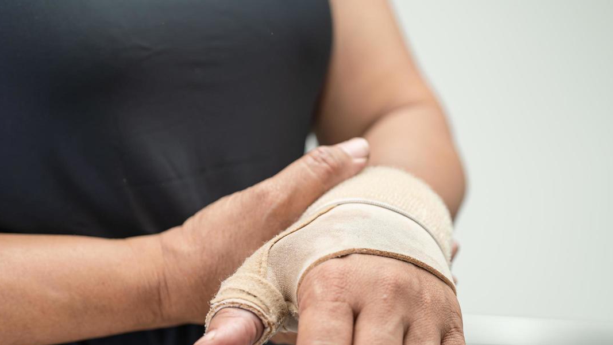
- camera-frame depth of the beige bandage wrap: 443 mm
